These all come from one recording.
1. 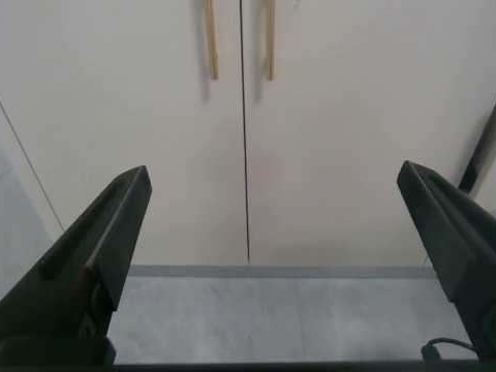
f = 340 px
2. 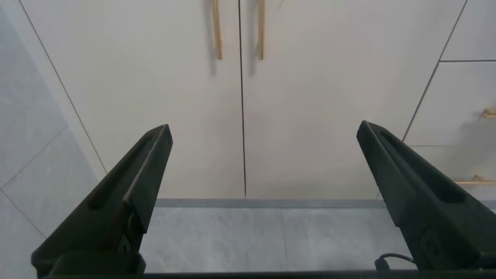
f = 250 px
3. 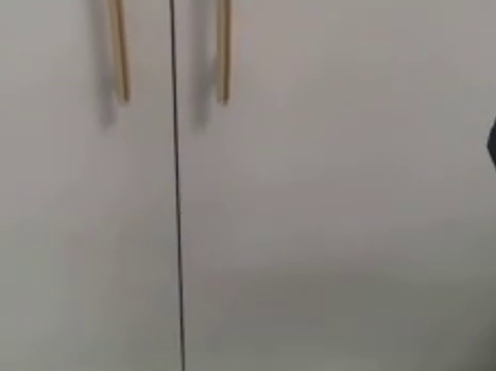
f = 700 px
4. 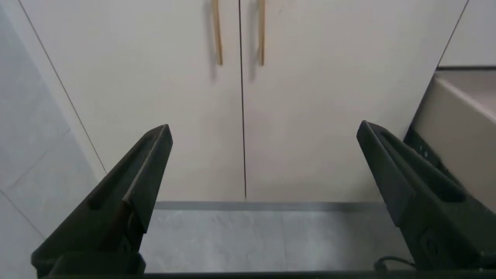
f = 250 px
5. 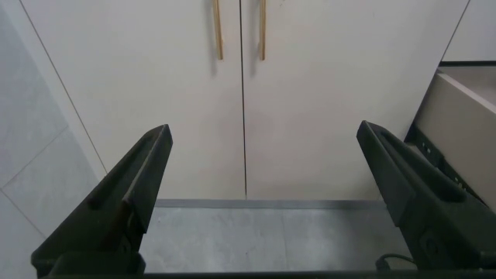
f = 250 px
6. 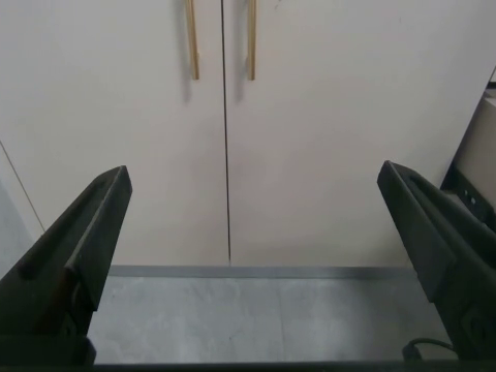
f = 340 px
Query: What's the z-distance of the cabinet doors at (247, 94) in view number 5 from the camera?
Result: 56.8 cm.
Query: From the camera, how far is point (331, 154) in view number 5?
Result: It's roughly 67.3 cm from the lens.
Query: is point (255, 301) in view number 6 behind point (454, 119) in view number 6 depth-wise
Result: yes
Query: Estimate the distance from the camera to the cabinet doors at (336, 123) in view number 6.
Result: Estimated at 57.2 cm.
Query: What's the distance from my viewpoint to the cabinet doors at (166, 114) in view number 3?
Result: It's about 61.0 cm away.
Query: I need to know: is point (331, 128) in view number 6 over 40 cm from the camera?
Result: yes
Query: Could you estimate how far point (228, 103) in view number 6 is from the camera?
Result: The camera is 54.6 cm from point (228, 103) in view number 6.
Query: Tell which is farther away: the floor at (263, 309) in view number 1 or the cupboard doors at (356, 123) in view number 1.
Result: The floor lies farther out.
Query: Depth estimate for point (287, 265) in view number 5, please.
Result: Estimated at 74.5 cm.
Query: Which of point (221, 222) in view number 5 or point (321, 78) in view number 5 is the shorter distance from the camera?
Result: Point (321, 78) in view number 5 is nearer the lens.
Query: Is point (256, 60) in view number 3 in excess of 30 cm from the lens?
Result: yes
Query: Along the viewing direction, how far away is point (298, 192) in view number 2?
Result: It's 77.5 cm away.
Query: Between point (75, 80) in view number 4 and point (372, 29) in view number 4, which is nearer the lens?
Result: Closer: point (372, 29) in view number 4
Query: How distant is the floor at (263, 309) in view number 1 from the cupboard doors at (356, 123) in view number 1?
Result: Around 50.6 cm.
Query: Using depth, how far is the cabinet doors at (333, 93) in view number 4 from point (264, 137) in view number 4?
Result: Estimated: 19.5 cm.
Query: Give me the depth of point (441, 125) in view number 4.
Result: 52.3 cm.
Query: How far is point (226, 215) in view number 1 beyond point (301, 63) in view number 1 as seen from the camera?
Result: About 19.0 cm further away.
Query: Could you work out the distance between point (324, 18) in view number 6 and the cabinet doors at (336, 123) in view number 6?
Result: It comes to 16.9 cm.
